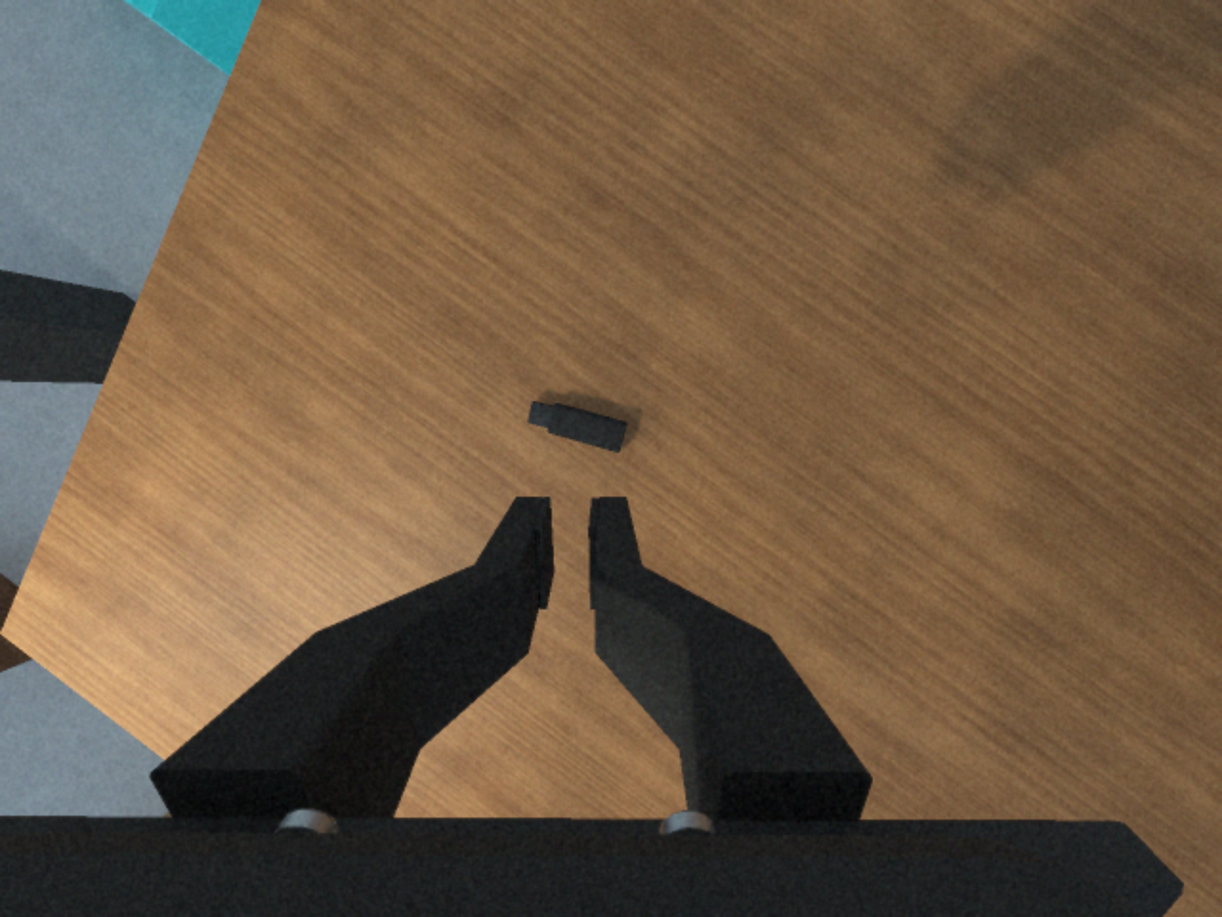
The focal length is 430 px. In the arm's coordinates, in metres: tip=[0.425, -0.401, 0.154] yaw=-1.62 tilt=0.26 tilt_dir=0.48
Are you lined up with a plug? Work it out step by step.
Plug: at (579, 425)
Where the gripper would land: (622, 464)
Error right in the picture ≈ -0.022 m
Error up in the picture ≈ 0.022 m
Picture right, in the arm's axes = (cos(yaw), sin(yaw)) = (cos(-1.62), sin(-1.62)) = (-0.049, -0.999)
Picture up, in the arm's axes = (-sin(yaw), cos(yaw)) = (0.999, -0.049)
Move = error right × picture right + error up × picture up = -0.022 × (-0.049, -0.999) + 0.022 × (0.999, -0.049) = (0.023, 0.021) m
New position = tip + move = (0.425, -0.401) + (0.023, 0.021) = (0.448, -0.380) m
Length of the move = √(0.023² + 0.021²) = 0.031 m
Lined up (within 0.02 m)? 0.031 ≥ 0.02, so no
